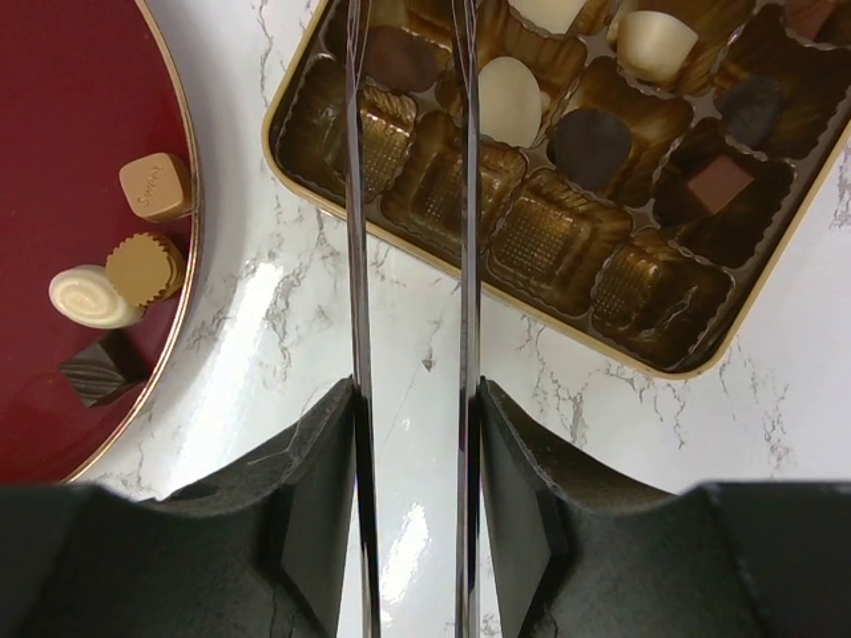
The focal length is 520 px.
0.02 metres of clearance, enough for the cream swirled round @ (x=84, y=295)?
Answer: No.
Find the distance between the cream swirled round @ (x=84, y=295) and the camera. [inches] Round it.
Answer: From the lens, the cream swirled round @ (x=84, y=295) is about 9 inches away.
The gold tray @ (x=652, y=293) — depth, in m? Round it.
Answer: The camera sees the gold tray @ (x=652, y=293) at a depth of 0.23 metres.
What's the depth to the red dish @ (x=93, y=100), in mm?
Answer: From the lens, the red dish @ (x=93, y=100) is about 228 millimetres away.
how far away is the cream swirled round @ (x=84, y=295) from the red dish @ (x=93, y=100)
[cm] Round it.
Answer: The distance from the red dish @ (x=93, y=100) to the cream swirled round @ (x=84, y=295) is 9 centimetres.
